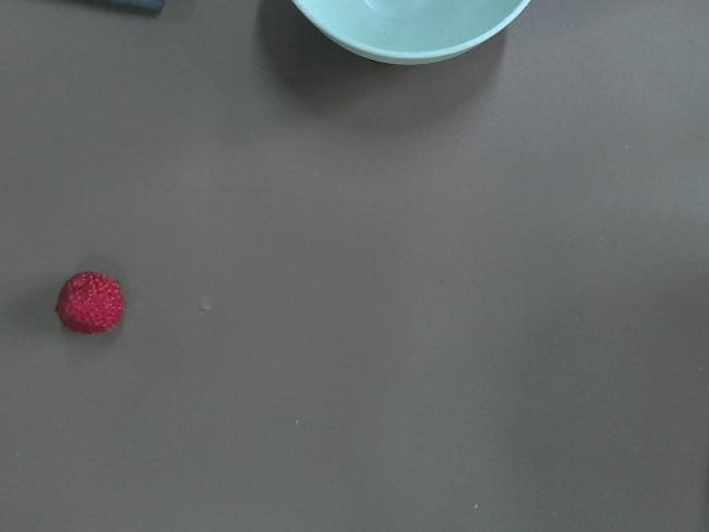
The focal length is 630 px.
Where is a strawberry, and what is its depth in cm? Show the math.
Pixel: (91, 301)
Opposite edges: (89, 271), (89, 334)
Size in pixels = 334 - 271 = 63 px
Actual size ≈ 3.1 cm
Depth = focal length × actual size / size in pixels = 630 × 3.1 / 63 = 31.0 cm
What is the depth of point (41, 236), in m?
0.336
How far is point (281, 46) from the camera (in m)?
0.344
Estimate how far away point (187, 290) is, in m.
0.331
